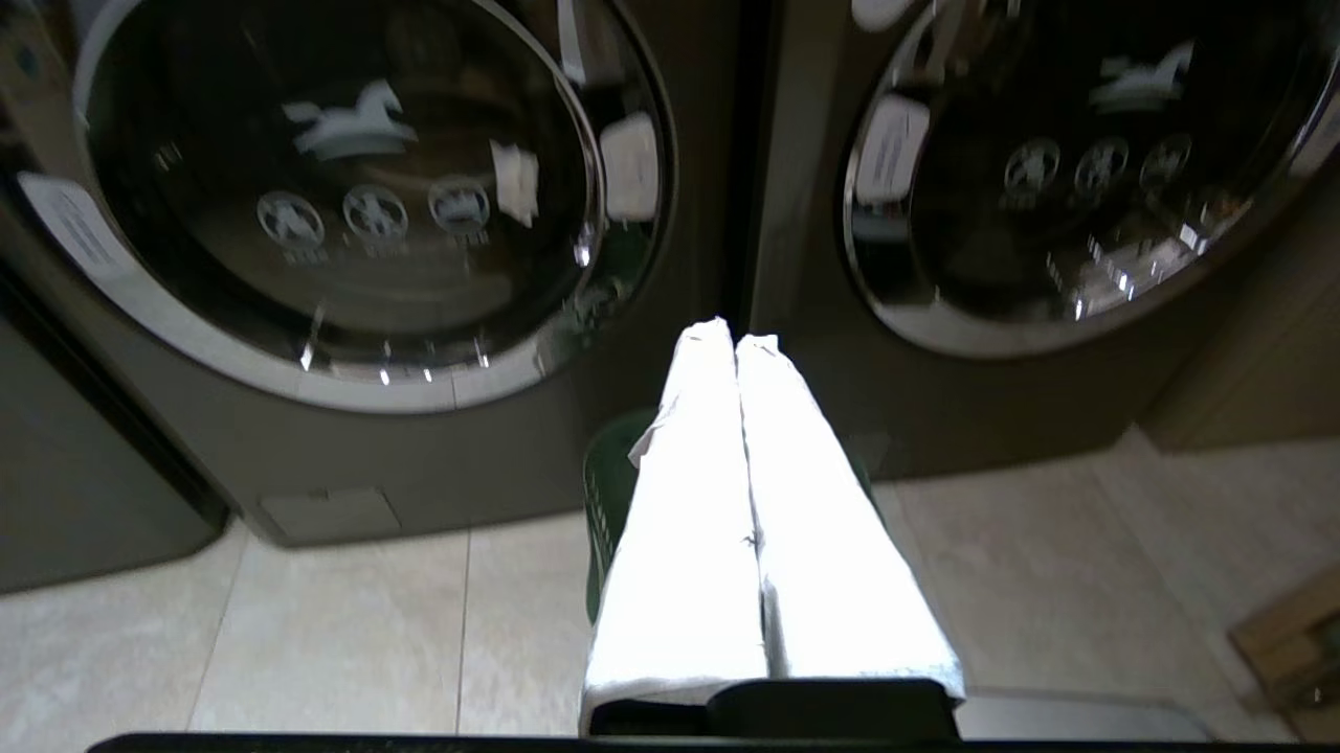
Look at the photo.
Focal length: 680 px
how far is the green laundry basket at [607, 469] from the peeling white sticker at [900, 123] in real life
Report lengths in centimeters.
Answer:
48.6
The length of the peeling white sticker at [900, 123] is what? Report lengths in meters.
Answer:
0.100
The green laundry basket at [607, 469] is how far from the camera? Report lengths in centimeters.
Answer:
81.4
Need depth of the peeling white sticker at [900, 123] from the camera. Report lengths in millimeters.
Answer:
618
